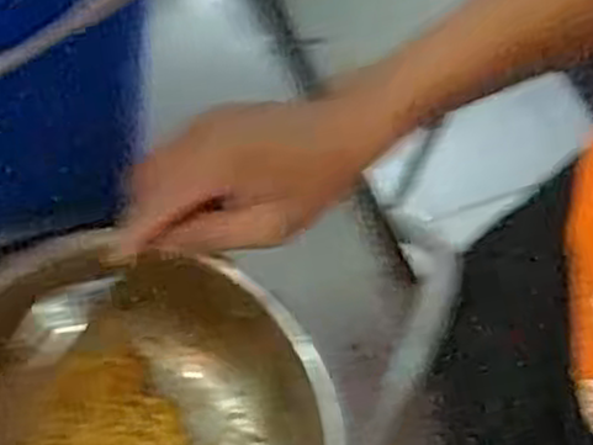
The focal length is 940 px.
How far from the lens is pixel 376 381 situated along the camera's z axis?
27.19 inches

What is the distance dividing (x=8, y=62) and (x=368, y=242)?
346 millimetres

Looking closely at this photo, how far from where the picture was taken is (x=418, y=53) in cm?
53.0

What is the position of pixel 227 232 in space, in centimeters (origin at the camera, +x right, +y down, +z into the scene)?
(-4.0, 0.6, 53.8)

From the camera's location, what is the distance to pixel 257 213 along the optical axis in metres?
0.532

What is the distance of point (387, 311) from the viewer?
0.718m

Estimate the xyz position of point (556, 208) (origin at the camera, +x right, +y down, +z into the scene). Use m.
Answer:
(0.181, -0.008, 0.696)

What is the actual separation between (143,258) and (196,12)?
394 mm

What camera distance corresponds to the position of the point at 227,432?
65.5 centimetres

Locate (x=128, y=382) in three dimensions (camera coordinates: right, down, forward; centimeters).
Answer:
(-11.9, 11.3, 65.3)

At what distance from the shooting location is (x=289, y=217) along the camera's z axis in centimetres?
53.5

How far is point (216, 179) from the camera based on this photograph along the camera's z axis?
52.6 cm

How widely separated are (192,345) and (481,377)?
207 millimetres

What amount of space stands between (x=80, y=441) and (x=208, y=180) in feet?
0.726

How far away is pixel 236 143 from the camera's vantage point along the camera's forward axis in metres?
0.527

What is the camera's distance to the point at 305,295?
0.726 m
